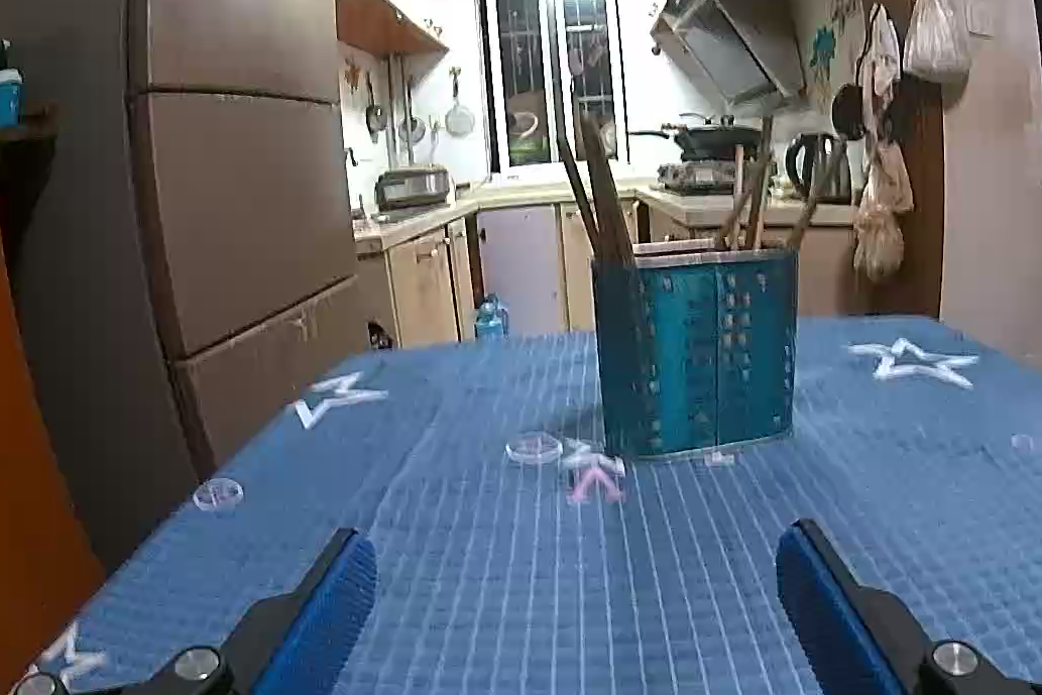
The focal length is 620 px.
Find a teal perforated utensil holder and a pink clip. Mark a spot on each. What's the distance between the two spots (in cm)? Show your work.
Teal perforated utensil holder: pixel (696, 352), depth ≈ 41.2 cm
Pink clip: pixel (595, 478), depth ≈ 41.4 cm
Gap in the image plane ≈ 10.8 cm
Depth gap = 41.4 - 41.2 = 0.2 cm
Straight-line distance = sqrt(gap in the image plane^2 + depth gap^2) = sqrt(10.8^2 + 0.2^2) = 10.8 cm
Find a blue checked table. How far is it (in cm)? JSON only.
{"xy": [533, 669], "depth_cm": 25.2}
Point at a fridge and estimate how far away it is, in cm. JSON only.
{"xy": [210, 114], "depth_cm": 68.3}
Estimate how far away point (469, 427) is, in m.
0.512
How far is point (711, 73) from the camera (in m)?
2.511
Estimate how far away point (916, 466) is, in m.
0.381
